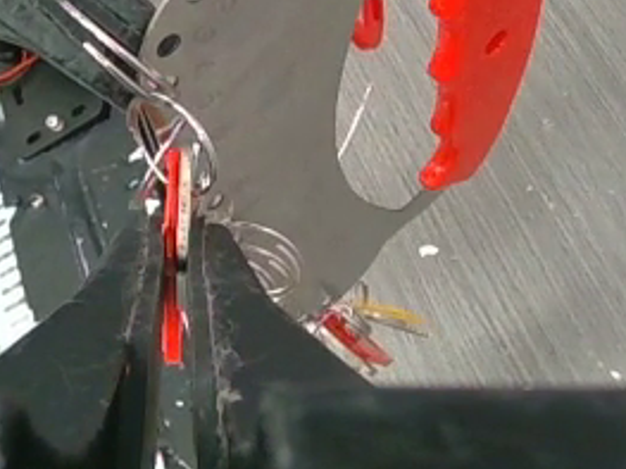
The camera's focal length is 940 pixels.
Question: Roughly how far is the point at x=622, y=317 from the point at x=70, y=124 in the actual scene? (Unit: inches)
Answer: Roughly 12.9 inches.

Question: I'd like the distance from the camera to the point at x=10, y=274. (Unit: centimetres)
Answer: Roughly 56.0 centimetres.

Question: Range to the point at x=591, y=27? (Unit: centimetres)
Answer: Roughly 47.7 centimetres.

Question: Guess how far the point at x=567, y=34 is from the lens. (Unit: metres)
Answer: Roughly 0.480 metres.

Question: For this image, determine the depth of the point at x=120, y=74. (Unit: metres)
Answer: Roughly 0.130 metres.

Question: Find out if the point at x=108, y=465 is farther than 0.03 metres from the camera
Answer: Yes.

